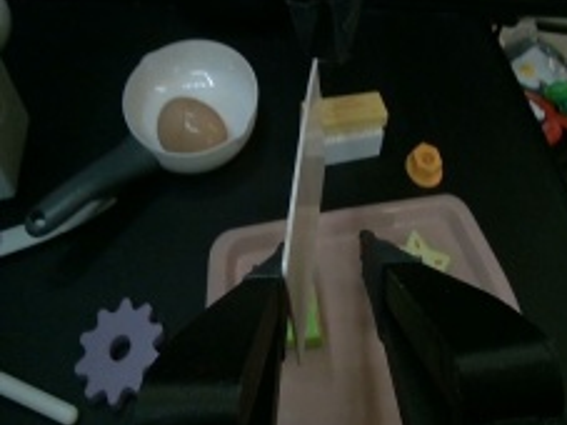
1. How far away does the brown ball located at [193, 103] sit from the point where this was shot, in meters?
Approximately 0.339 m.
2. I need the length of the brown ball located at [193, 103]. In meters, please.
Approximately 0.056 m.
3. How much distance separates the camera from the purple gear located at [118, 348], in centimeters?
Approximately 26.9 cm.
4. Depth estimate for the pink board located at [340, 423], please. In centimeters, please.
Approximately 25.4 cm.
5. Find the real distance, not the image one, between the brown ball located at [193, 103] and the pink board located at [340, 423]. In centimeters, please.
Approximately 22.7 cm.
